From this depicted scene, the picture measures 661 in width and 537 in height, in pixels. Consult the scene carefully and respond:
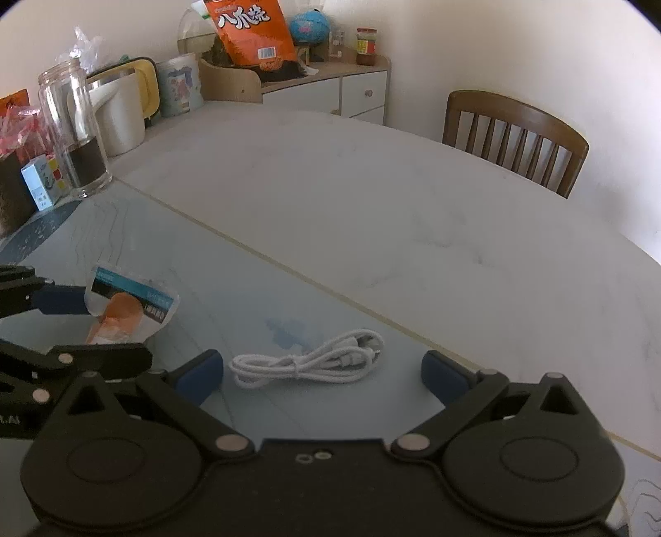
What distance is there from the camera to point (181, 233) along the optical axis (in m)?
0.229

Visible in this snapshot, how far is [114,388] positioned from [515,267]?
25.0cm

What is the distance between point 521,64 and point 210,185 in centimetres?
91.2

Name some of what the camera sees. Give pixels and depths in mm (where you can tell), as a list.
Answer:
- wooden chair (517, 140): 713 mm
- orange snack bag (251, 31): 444 mm
- glass jar (74, 131)
- small box (41, 187)
- white kettle (120, 111): 326 mm
- printed cup (180, 85): 457 mm

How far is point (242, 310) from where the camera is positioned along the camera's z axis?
178 mm

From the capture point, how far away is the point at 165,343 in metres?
0.160

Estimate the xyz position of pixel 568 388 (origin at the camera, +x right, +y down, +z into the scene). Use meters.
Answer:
(0.073, 0.031, 0.066)

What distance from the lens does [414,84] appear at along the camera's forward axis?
827 mm

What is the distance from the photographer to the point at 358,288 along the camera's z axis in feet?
0.620

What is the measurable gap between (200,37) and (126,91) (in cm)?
37.1

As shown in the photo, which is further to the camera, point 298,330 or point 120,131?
point 120,131

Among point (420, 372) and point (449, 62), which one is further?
point (449, 62)

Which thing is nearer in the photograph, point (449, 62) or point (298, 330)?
point (298, 330)

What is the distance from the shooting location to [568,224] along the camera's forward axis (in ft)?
0.820

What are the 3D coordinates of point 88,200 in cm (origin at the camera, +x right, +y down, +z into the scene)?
(-28.3, -10.1, 28.5)

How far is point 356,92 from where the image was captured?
0.751m

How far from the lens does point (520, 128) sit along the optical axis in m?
0.681

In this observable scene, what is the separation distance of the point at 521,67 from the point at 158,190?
95.8 centimetres
